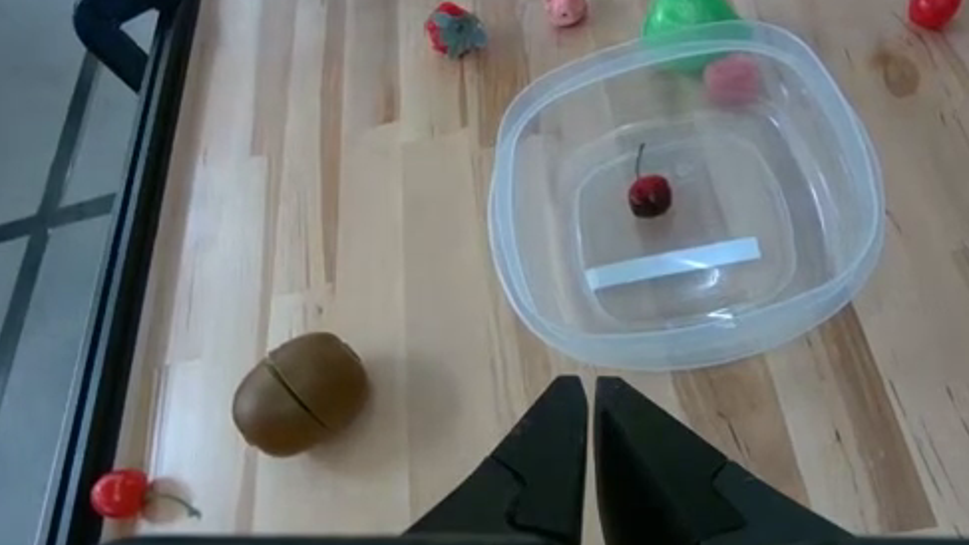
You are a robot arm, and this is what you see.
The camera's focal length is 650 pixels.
If the kiwi were moved slightly rightward in the frame, would it get farther from the strawberry at (452, 26) in the image?
Answer: no
Horizontally in the camera view, the space between the kiwi and the strawberry at (452, 26) lies on which side of the strawberry at (452, 26), left or right?
Answer: left
